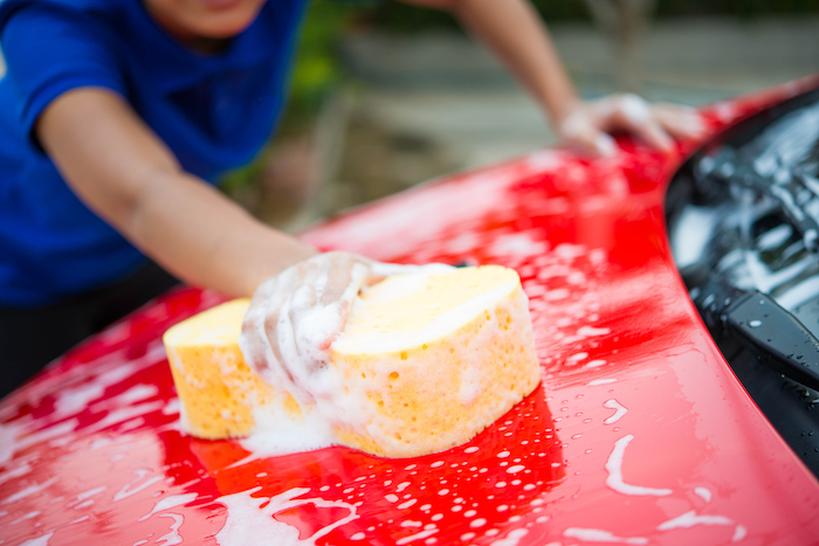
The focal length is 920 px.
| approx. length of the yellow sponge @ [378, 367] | 0.200 m |
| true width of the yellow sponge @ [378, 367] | 0.093 m |
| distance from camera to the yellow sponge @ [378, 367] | 0.492 m |
